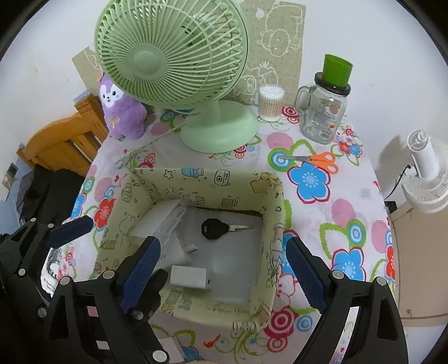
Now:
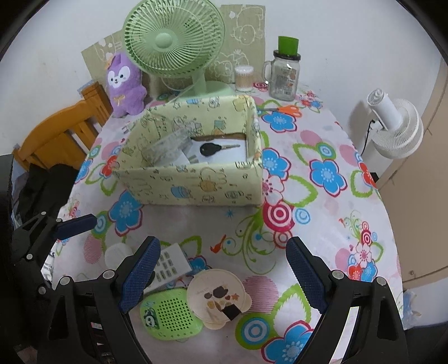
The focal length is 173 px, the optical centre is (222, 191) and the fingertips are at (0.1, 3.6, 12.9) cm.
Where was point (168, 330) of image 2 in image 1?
out of view
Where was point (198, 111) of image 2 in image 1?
[200, 185]
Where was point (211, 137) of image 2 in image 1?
[217, 210]
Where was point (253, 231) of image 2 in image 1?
[248, 336]
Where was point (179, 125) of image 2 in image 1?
[175, 195]
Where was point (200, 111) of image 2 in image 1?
[202, 186]
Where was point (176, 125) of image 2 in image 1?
[171, 195]
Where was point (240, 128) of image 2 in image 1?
[257, 208]
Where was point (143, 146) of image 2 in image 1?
[129, 226]
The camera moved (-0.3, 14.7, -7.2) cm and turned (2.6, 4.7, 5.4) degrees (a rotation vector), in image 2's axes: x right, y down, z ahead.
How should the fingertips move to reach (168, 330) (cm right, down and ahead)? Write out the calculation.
In image 1: out of view, so can't triangulate
Depth ~ 16.7 cm
Right of the camera ~ -7.3 cm
Down from the camera ~ 18.7 cm
Offset = (right, down, depth) - fingertips = (-7.3, 18.7, 16.7) - (0.1, 3.6, 12.9) = (-7.4, 15.1, 3.8) cm
Would the fingertips close on that exact spot? no
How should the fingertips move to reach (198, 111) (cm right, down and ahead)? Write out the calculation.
In image 1: (200, 185)
Lens distortion: too large to triangulate
Depth ~ 27.8 cm
Right of the camera ~ -4.2 cm
Down from the camera ~ -14.2 cm
Offset = (right, down, depth) - fingertips = (-4.2, -14.2, 27.8) - (0.1, 3.6, 12.9) = (-4.3, -17.8, 14.9) cm
Would the fingertips close on that exact spot? no
